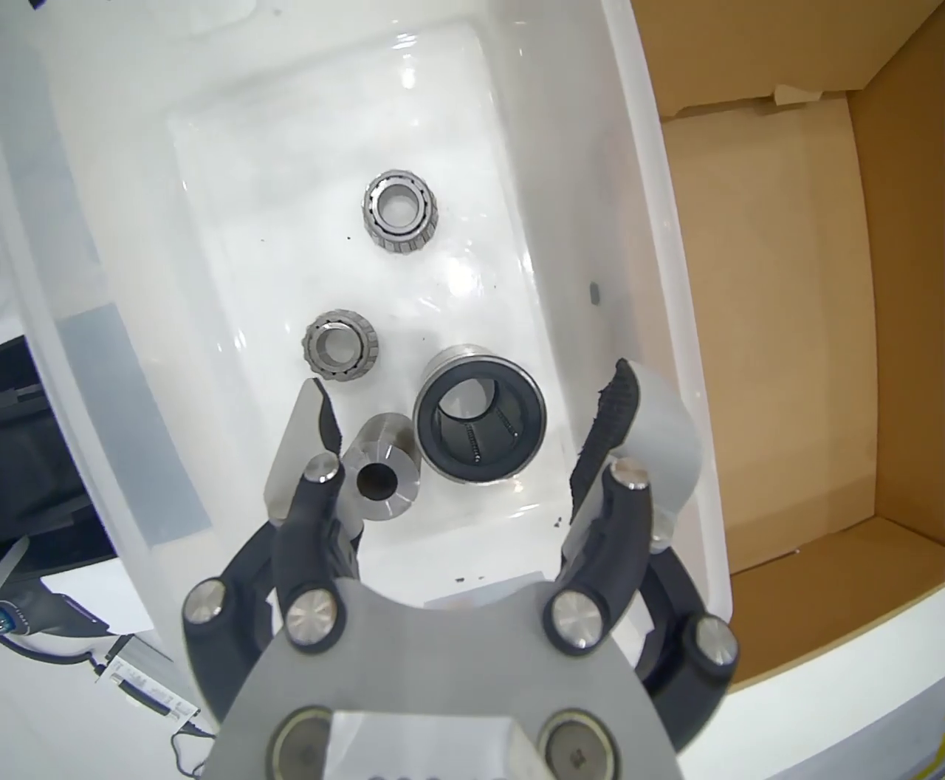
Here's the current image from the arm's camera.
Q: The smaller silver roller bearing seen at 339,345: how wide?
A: around 3.7 cm
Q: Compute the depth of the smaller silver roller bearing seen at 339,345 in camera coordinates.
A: around 18.4 cm
